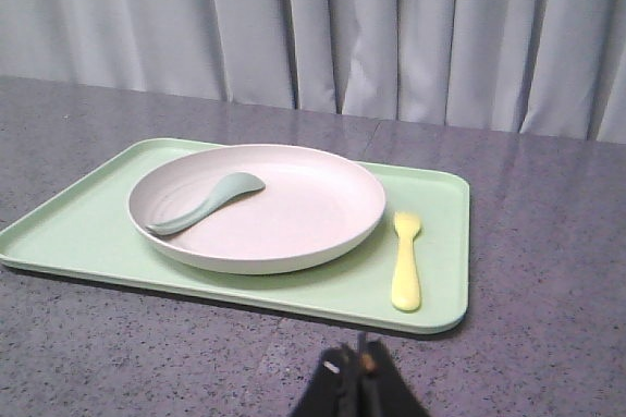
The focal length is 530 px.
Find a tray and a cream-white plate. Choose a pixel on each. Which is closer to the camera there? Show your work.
Tray: at (81, 236), depth ≈ 46.2 cm
Cream-white plate: at (320, 204), depth ≈ 53.2 cm
Comparison: 46.2 < 53.2
Answer: tray
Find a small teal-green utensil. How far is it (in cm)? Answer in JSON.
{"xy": [235, 183], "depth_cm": 52.5}
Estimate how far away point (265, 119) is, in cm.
74.9
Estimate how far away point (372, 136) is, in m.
0.714
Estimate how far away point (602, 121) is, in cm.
72.1
